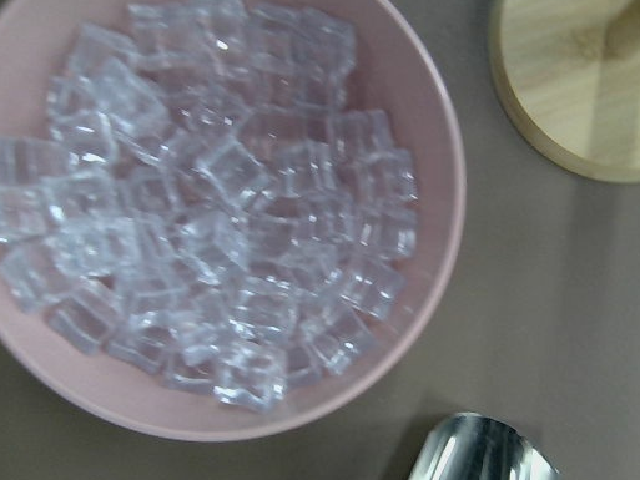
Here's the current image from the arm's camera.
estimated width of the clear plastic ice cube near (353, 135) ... 3.1 centimetres
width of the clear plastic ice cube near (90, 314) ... 2.7 centimetres
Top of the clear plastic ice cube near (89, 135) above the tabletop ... 4.1 centimetres
